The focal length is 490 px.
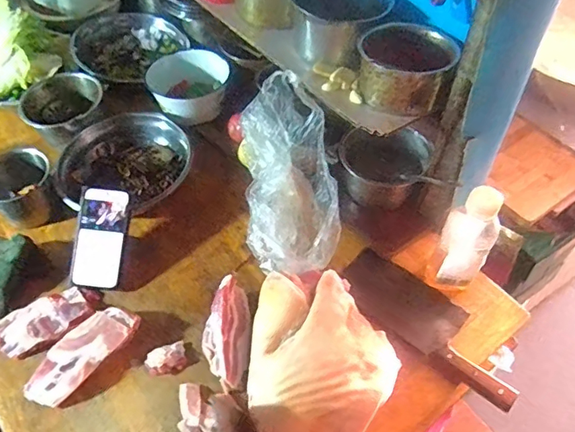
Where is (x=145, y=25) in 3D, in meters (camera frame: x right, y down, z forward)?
(-0.314, -0.419, 1.084)

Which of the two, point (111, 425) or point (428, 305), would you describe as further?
point (428, 305)

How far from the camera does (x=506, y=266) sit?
840 mm

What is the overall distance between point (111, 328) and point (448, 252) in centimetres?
48.6

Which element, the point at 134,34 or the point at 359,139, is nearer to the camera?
the point at 359,139

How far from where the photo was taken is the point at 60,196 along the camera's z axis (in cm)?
84.3

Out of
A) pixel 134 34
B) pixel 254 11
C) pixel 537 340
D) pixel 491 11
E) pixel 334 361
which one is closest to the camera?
pixel 491 11

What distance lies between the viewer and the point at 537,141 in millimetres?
923

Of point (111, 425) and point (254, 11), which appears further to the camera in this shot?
point (254, 11)

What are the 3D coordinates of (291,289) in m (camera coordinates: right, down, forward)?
(0.005, 0.097, 0.655)

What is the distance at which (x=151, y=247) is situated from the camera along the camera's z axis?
2.589 feet

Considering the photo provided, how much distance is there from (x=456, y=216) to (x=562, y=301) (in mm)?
1145

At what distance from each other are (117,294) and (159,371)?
6.02 inches

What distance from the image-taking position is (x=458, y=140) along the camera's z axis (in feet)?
2.168

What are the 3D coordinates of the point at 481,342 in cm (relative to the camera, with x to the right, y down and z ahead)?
(28.0, 18.3, 70.7)

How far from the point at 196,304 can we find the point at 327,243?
224 mm

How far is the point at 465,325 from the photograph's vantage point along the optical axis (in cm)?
73.2

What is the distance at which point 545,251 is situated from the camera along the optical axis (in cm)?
95.3

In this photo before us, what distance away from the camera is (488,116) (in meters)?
0.635

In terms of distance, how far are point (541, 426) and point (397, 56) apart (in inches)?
45.12

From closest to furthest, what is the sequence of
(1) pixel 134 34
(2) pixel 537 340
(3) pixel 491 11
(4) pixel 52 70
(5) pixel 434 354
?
(3) pixel 491 11 → (5) pixel 434 354 → (4) pixel 52 70 → (1) pixel 134 34 → (2) pixel 537 340

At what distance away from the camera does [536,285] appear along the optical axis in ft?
3.543

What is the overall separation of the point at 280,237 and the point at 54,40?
64.1 centimetres
